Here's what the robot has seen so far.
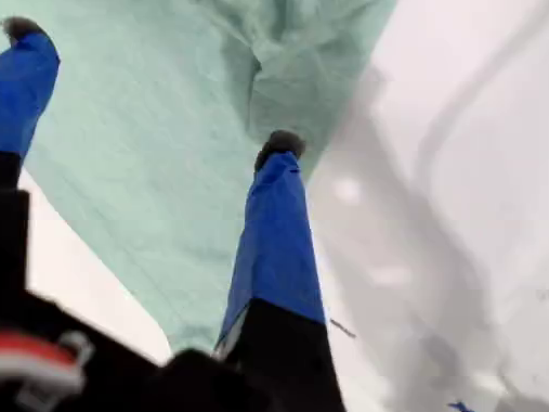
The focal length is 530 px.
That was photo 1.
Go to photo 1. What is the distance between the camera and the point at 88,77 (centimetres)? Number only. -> 28.9
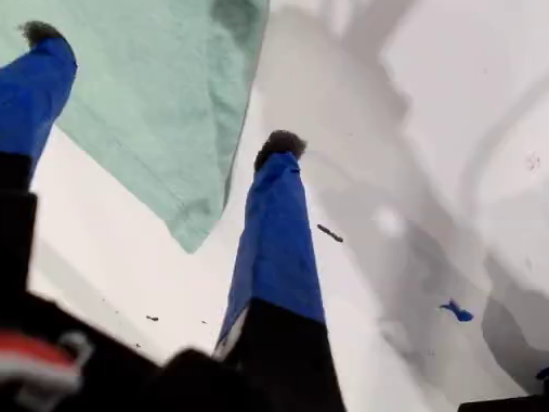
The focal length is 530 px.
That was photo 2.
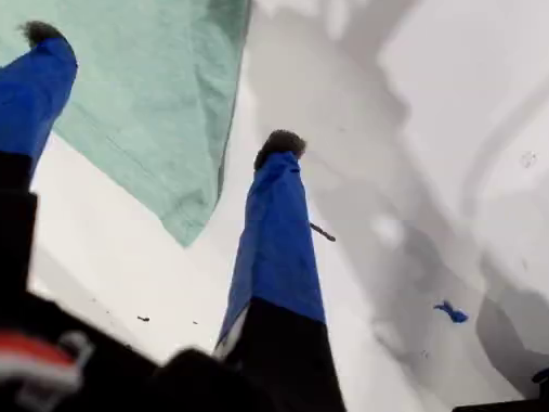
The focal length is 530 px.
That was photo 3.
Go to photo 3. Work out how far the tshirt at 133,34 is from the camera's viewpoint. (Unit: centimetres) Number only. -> 27.4
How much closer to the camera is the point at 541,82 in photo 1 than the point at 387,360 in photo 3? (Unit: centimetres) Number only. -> 6.7
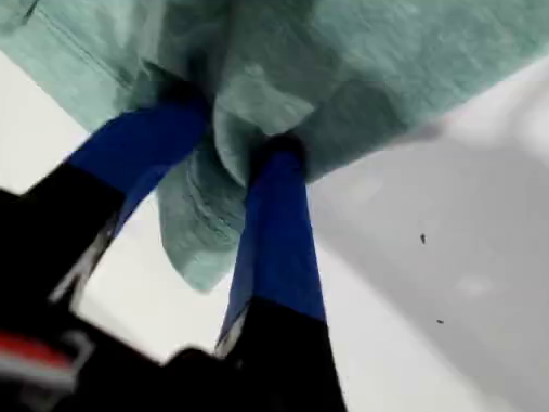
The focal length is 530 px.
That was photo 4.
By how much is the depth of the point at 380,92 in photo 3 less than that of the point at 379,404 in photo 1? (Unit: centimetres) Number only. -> 7.9
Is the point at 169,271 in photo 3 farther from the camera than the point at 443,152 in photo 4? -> Yep.
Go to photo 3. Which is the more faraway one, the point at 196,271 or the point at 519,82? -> point at 196,271
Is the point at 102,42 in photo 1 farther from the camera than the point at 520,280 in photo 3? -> Yep.
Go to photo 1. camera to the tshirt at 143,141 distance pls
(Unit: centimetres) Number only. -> 29.4
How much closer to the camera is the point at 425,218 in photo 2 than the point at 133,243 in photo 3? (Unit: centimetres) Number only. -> 7.9
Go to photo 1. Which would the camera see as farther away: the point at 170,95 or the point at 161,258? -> point at 161,258
